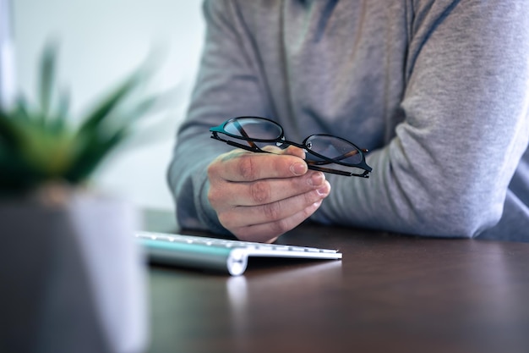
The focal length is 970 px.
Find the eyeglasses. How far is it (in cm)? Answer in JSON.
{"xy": [311, 146], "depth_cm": 77.1}
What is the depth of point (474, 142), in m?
0.858
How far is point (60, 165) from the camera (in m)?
0.470
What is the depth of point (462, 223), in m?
0.862
